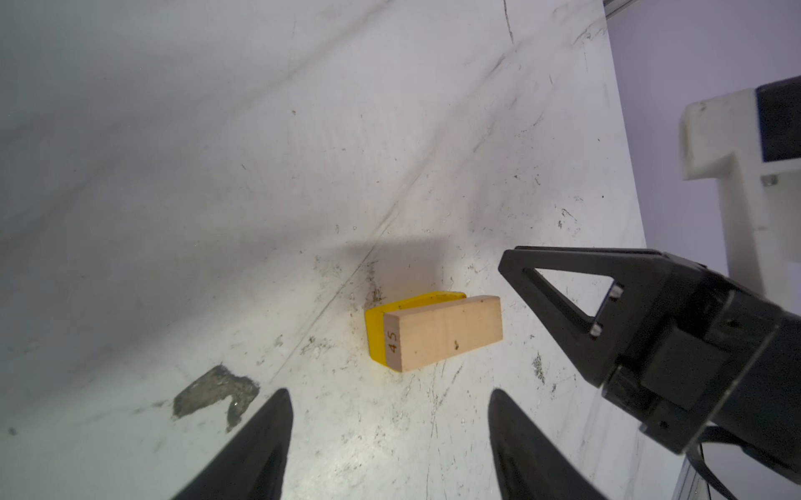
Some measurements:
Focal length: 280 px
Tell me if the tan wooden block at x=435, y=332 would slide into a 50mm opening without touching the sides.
Yes.
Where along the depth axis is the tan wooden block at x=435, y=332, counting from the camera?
Depth: 5.6in.
